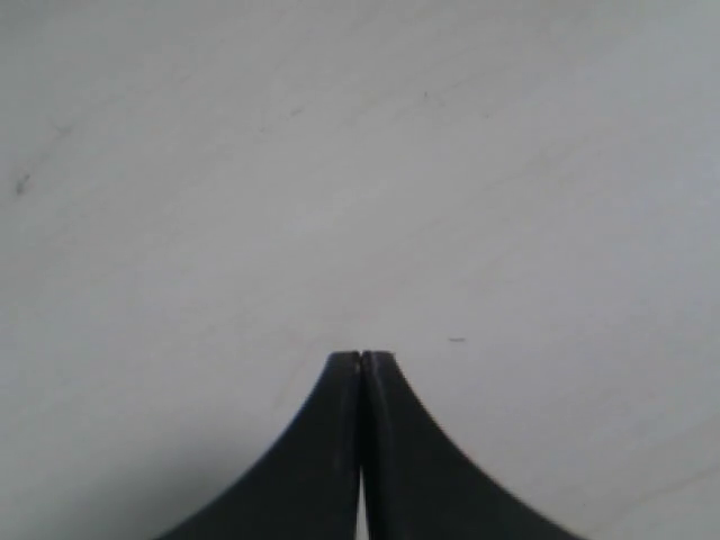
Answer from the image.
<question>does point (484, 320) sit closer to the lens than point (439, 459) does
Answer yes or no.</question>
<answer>no</answer>
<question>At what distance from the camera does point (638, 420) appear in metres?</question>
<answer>roughly 0.140m</answer>
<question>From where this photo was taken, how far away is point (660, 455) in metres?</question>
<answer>roughly 0.137m</answer>
